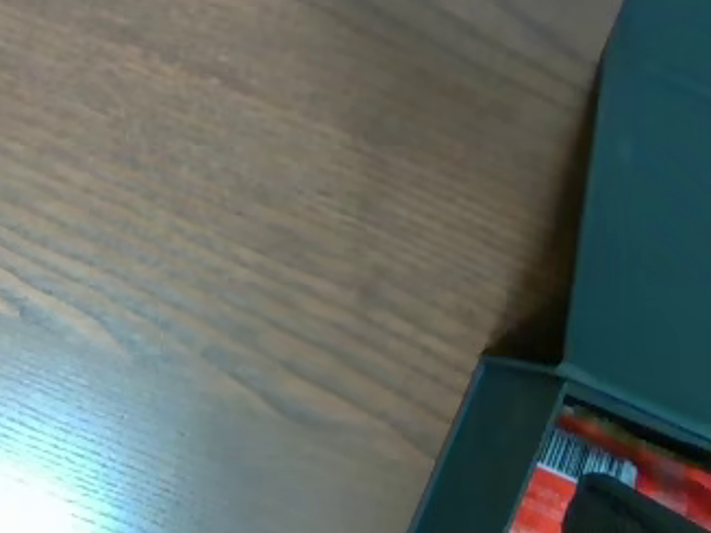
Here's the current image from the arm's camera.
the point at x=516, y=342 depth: 14 inches
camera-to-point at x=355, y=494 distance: 14 inches
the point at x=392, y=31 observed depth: 14 inches
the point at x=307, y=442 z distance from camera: 14 inches
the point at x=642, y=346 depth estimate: 12 inches
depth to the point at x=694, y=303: 13 inches
